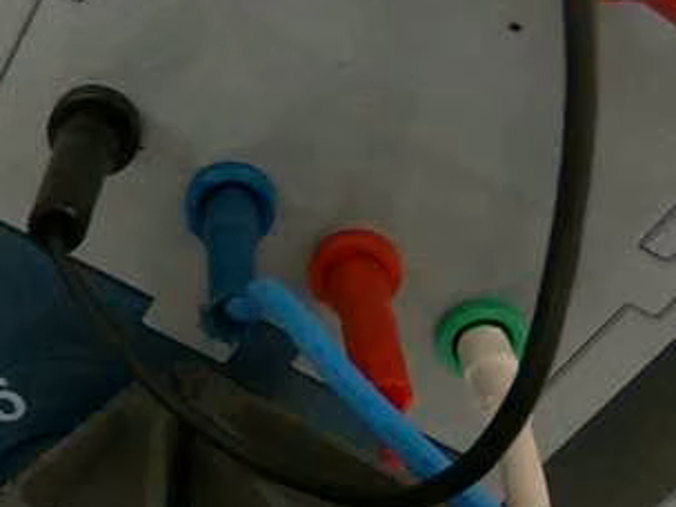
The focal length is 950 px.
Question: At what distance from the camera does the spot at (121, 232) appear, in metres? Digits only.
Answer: 0.144

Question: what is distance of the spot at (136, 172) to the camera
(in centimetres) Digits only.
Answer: 14.0

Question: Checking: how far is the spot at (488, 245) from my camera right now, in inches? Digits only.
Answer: 6.0

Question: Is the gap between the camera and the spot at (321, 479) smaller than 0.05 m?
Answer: No

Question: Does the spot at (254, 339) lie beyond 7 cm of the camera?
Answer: Yes

